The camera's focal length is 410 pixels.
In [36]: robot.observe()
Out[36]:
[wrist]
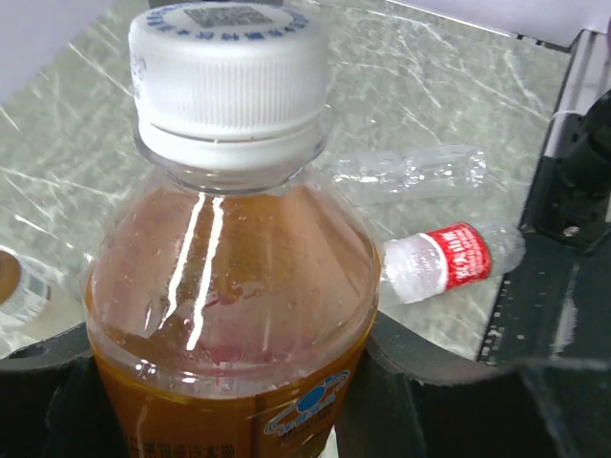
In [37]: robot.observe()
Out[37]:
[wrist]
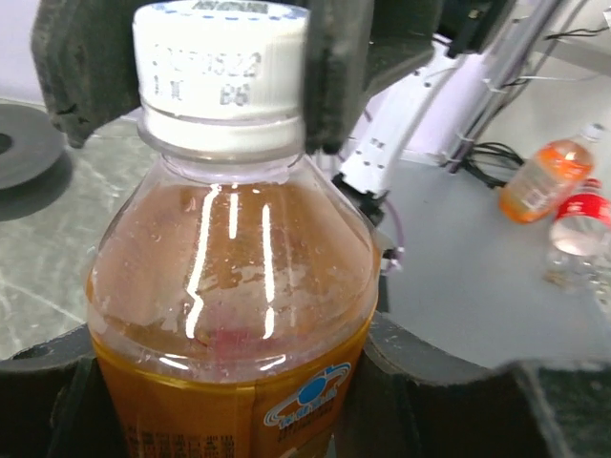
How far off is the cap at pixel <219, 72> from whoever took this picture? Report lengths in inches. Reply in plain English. The camera sees the cap at pixel <219, 72> at a depth of 2.1 inches.
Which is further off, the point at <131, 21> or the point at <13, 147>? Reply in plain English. As for the point at <131, 21> and the point at <13, 147>, the farther away is the point at <13, 147>.
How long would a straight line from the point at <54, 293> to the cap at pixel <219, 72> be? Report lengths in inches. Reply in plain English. Taking depth into account, the point at <54, 293> and the cap at pixel <219, 72> are 22.8 inches apart.
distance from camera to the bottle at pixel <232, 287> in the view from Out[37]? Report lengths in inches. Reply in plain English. Along the camera's viewing axis, the bottle at pixel <232, 287> in the view from Out[37] is 2.4 inches out.
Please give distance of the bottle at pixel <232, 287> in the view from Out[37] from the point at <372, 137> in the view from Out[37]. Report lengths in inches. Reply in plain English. As the crow flies, the bottle at pixel <232, 287> in the view from Out[37] to the point at <372, 137> in the view from Out[37] is 19.5 inches.
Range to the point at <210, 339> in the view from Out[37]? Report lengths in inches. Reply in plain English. The point at <210, 339> in the view from Out[37] is at a depth of 2.4 inches.
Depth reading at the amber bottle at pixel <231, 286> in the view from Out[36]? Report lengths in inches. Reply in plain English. The z-distance from the camera to the amber bottle at pixel <231, 286> in the view from Out[36] is 2.5 inches.
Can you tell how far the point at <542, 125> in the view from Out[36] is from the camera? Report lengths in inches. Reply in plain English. Along the camera's viewing axis, the point at <542, 125> in the view from Out[36] is 22.8 inches out.
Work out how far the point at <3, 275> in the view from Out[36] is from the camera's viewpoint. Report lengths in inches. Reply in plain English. The distance between the lens and the point at <3, 275> in the view from Out[36] is 11.8 inches.
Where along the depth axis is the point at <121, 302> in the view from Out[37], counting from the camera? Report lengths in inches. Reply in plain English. The estimated depth of the point at <121, 302> in the view from Out[37] from the camera is 2.5 inches.
